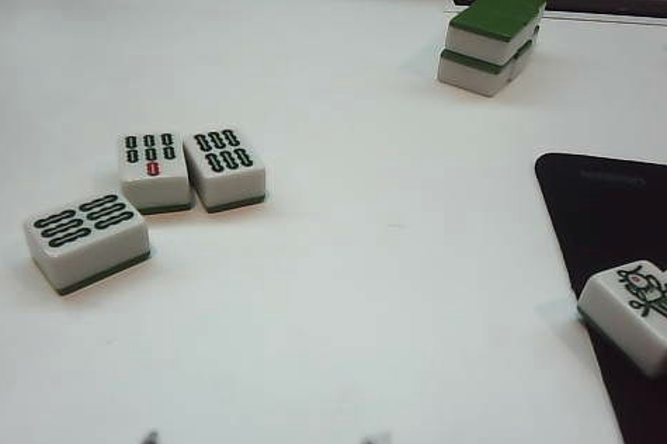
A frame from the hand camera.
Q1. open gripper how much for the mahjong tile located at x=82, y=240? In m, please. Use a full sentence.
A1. The true width of the mahjong tile located at x=82, y=240 is 0.051 m.

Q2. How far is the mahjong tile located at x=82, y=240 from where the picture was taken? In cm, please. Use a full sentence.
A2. Along the camera's viewing axis, the mahjong tile located at x=82, y=240 is 28.1 cm out.

